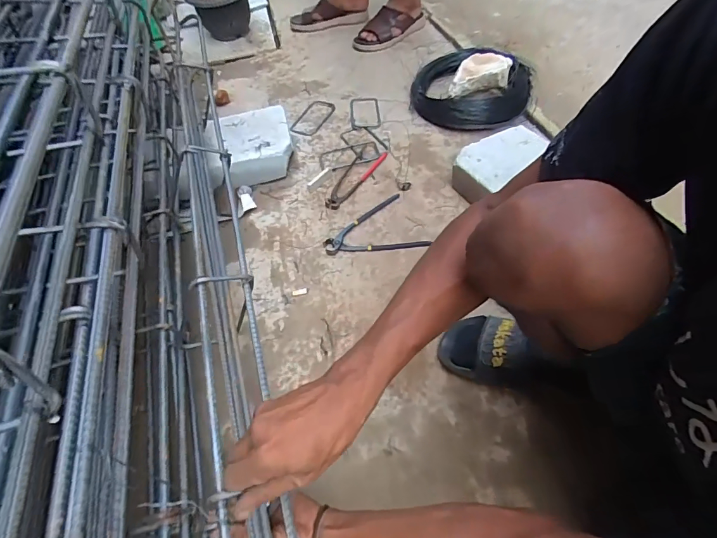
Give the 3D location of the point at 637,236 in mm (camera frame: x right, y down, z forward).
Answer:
(167, -20, 237)

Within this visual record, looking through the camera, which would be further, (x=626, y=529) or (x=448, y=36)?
(x=448, y=36)

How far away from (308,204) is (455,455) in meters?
0.576

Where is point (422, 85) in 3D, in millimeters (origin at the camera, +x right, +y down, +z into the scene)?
(168, -485, 1047)

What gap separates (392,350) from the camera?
354 millimetres

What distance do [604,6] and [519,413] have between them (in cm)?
135.0

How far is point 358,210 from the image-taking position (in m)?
0.863

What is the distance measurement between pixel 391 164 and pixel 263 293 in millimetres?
428

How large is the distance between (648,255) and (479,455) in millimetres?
432

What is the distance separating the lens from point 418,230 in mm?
816

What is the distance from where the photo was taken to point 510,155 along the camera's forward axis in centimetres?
81.6

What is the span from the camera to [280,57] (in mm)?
1288

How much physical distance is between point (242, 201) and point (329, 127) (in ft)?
1.095

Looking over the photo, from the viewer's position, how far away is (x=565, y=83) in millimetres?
1051

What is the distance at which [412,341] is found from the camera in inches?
14.24

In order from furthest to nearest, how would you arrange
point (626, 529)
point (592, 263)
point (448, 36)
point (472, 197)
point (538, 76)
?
point (448, 36)
point (538, 76)
point (472, 197)
point (626, 529)
point (592, 263)

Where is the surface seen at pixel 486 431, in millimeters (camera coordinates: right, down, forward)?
(189, 239, 588)

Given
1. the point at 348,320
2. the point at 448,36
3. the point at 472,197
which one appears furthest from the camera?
the point at 448,36

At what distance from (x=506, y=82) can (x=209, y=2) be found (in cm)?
97.6

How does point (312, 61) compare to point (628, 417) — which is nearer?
point (628, 417)

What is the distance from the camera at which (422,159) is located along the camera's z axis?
0.942 meters

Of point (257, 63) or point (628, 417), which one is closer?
point (628, 417)

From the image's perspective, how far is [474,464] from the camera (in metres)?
0.565
